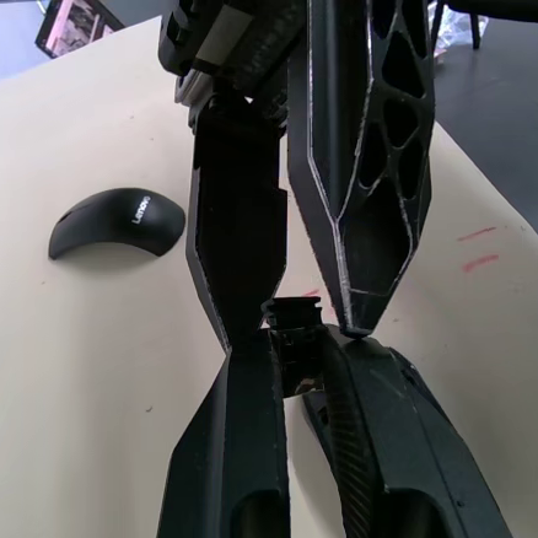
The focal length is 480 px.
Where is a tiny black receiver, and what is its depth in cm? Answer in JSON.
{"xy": [292, 322], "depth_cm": 10.2}
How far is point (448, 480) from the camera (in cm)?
6.1
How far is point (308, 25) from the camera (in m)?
0.084
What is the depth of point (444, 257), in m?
0.277
